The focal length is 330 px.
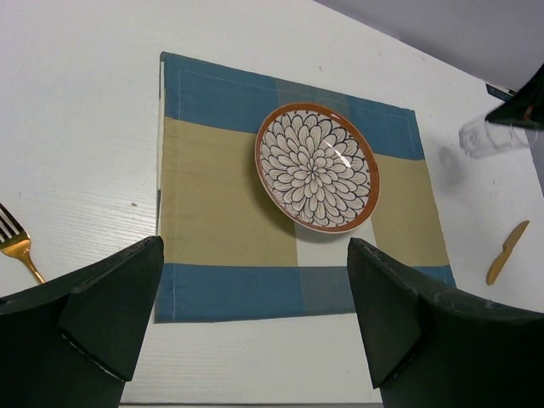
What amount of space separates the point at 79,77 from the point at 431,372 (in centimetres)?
48.5

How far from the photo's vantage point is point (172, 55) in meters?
0.485

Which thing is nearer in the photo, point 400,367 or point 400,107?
point 400,367

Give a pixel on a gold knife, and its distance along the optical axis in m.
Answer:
[507, 252], 0.635 m

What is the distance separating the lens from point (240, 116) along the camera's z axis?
49.4cm

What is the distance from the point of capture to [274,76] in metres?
0.550

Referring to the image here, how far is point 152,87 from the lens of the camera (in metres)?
0.455

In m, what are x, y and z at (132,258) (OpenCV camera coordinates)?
(-0.046, 0.018, 0.116)

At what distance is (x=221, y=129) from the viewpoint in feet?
1.557

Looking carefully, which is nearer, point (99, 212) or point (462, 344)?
point (462, 344)

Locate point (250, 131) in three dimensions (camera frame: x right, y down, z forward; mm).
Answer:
(-22, -112, 492)

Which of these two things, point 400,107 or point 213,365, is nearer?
point 213,365

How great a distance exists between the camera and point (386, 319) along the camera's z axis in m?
0.100

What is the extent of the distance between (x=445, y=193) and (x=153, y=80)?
538mm

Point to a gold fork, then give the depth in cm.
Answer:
[17, 246], 33.7 cm

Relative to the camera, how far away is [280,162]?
488 millimetres

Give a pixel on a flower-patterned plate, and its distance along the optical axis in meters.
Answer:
(316, 167), 0.511 meters

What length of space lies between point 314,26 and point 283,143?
289 mm

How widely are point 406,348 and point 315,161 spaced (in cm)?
44.4

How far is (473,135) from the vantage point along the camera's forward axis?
583 millimetres
